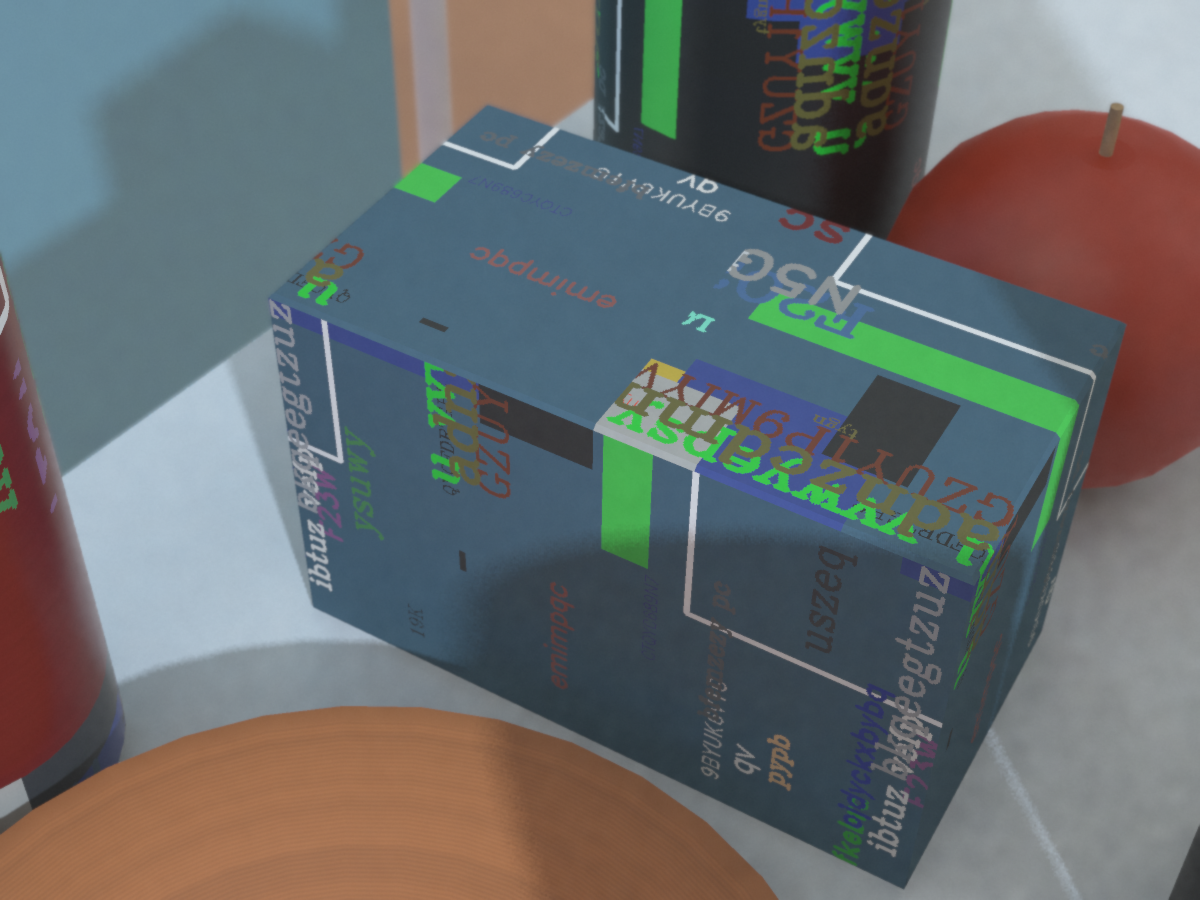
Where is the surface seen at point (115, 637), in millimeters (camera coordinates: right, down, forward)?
(-91, 35, 343)

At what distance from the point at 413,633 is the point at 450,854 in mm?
51

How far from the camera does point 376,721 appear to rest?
1.000ft

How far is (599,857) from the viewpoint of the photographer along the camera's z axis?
29.3cm

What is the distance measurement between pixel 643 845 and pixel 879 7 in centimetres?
16.4

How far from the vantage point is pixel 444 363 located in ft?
0.93

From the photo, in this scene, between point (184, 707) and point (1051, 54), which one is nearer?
point (184, 707)

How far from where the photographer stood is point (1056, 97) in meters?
0.48

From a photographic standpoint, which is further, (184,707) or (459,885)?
(184,707)

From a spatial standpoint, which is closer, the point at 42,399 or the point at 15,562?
the point at 15,562

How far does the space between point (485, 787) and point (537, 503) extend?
4.8cm

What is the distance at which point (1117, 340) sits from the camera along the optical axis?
0.29 metres

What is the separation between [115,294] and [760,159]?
1.559 ft

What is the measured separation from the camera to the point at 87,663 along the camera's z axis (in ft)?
0.97

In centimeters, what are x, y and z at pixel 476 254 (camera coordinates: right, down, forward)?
(-2.0, -3.2, 30.3)

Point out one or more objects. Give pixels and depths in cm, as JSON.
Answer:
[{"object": "box", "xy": [690, 472], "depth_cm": 26.9}]

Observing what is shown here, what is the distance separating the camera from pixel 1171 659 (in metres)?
0.34

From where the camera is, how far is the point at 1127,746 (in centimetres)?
32.8
